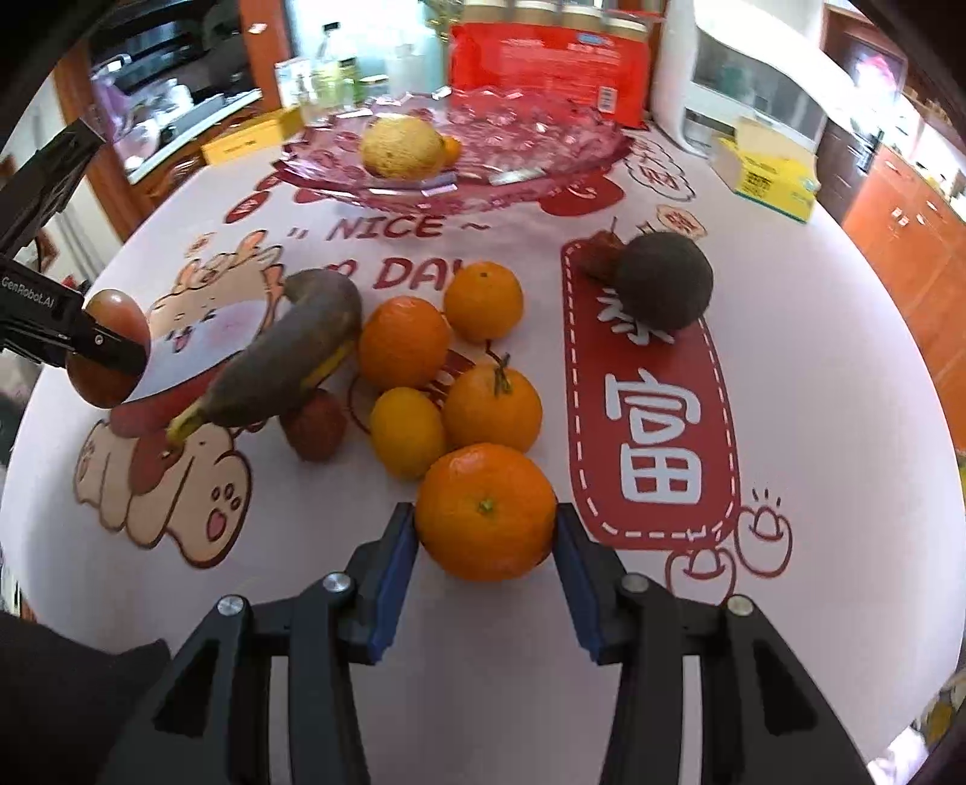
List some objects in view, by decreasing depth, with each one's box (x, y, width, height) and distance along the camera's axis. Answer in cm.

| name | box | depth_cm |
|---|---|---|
| pink glass fruit plate | [273, 88, 359, 127] | 29.0 |
| small yellow citrus fruit | [443, 135, 19, 33] | 26.8 |
| yellow round melon | [359, 116, 88, 64] | 21.1 |
| dark avocado | [614, 232, 100, 100] | 15.7 |
| small yellow citrus fruit | [369, 387, 78, 93] | 13.9 |
| overripe banana | [167, 269, 195, 180] | 11.8 |

